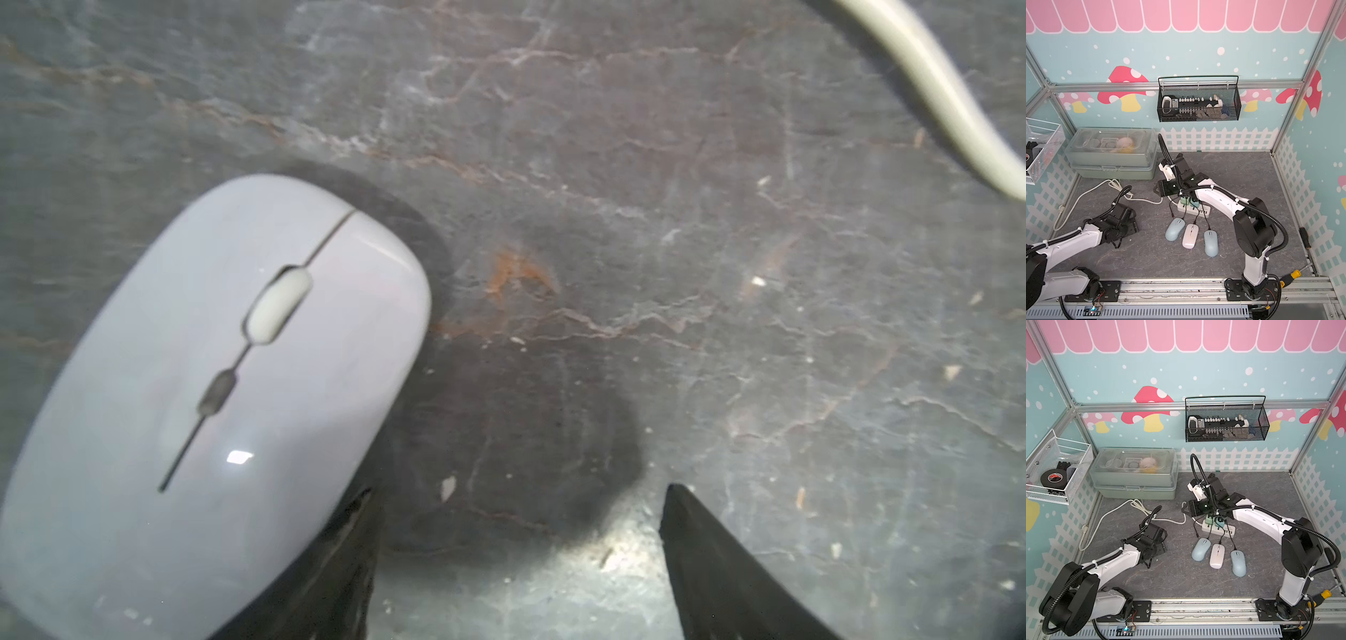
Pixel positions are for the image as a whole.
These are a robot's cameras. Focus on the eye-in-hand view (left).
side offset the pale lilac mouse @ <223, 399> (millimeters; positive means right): -57
